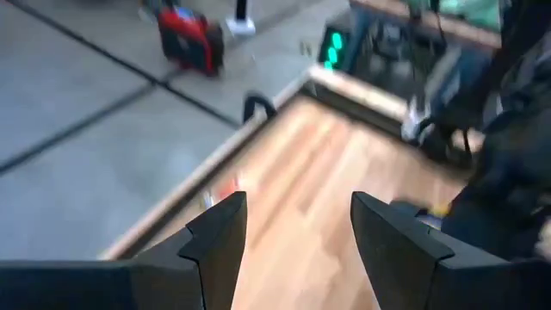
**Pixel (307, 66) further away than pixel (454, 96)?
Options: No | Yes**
Yes

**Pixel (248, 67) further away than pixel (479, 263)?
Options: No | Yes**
Yes

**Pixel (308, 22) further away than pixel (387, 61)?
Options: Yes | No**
Yes

